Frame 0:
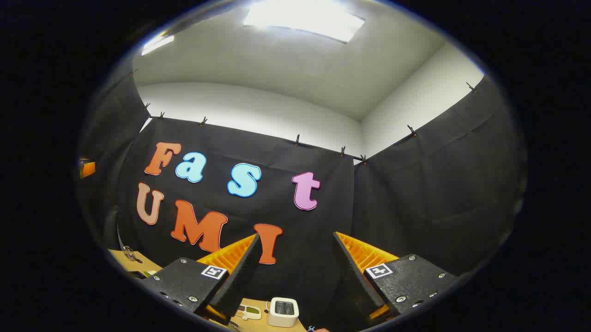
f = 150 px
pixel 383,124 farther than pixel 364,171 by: 552mm
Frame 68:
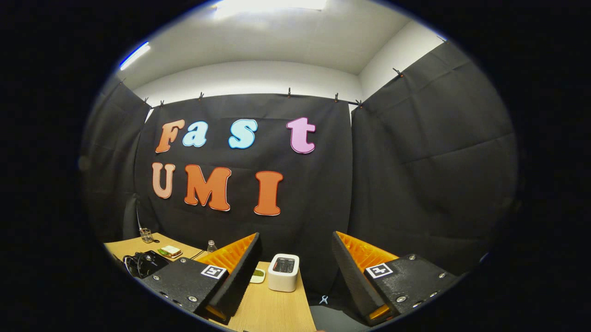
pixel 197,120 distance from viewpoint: 886mm
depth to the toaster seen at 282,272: 439mm
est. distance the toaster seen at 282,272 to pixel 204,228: 628mm
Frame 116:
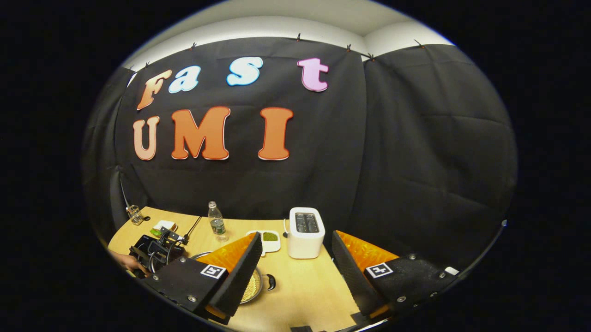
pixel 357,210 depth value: 832mm
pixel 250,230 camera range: 645mm
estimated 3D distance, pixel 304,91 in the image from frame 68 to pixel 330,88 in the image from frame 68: 378mm
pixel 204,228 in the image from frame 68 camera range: 750mm
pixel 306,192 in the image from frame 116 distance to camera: 786mm
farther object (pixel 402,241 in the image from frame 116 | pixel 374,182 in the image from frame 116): pixel 374,182 in the image from frame 116
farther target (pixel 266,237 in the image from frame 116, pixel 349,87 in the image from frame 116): pixel 349,87 in the image from frame 116
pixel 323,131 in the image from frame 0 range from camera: 1936mm
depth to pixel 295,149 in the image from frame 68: 859mm
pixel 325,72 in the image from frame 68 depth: 1709mm
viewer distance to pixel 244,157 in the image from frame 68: 832mm
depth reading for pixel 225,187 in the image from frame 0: 771mm
